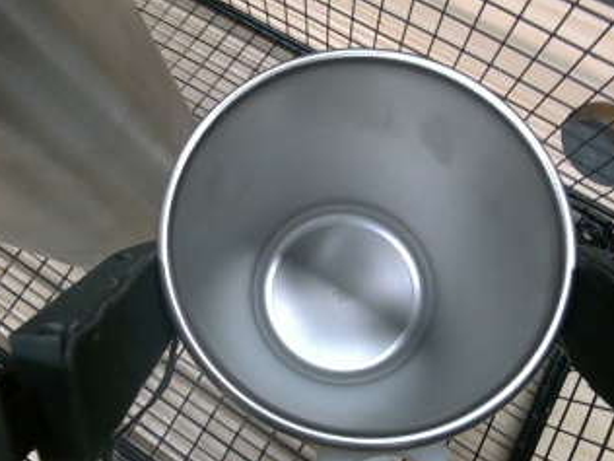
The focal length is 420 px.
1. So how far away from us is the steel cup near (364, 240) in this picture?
Roughly 13.0 cm.
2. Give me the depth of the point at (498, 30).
I'd say 23.6 cm.
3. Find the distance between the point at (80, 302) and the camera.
That's 6.5 cm.
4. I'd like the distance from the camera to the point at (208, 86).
Roughly 22.9 cm.
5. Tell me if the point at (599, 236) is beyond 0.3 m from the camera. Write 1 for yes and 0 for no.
0
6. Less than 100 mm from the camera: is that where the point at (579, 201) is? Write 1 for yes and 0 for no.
0
